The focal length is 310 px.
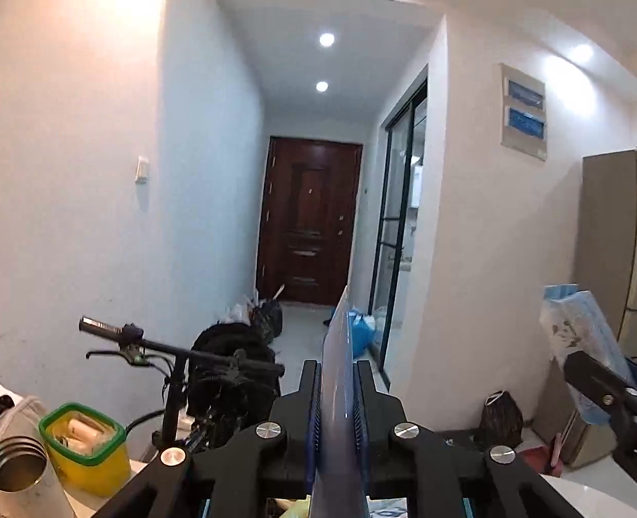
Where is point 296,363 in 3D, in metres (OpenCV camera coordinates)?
(-0.175, 0.817, 2.362)

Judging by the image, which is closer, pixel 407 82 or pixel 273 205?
pixel 407 82

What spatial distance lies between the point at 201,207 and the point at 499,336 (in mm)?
1831

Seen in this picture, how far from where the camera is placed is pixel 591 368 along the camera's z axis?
98 millimetres

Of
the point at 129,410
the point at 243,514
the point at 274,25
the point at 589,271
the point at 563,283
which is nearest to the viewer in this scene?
the point at 243,514

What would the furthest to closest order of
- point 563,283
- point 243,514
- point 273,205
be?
point 273,205
point 563,283
point 243,514

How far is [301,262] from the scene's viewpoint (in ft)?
13.04

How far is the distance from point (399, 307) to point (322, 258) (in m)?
1.82

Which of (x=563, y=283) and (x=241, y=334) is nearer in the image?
(x=241, y=334)

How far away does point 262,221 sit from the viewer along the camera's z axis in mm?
3904

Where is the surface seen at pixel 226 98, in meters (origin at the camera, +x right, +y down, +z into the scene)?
(-0.633, -1.108, 1.892)

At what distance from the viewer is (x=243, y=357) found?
0.66 m

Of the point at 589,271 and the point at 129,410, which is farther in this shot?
the point at 589,271

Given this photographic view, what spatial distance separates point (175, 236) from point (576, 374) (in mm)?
1605

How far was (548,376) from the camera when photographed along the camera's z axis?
1.40 m

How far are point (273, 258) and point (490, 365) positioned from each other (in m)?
3.00

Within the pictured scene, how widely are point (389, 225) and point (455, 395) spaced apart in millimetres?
1541

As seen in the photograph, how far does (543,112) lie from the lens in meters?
1.24

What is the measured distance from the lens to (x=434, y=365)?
4.584 ft

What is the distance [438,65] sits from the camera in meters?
1.34

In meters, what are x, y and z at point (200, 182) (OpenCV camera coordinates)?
(-0.686, -0.454, 1.701)

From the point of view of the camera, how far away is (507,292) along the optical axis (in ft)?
4.47

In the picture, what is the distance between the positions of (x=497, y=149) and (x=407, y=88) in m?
0.98
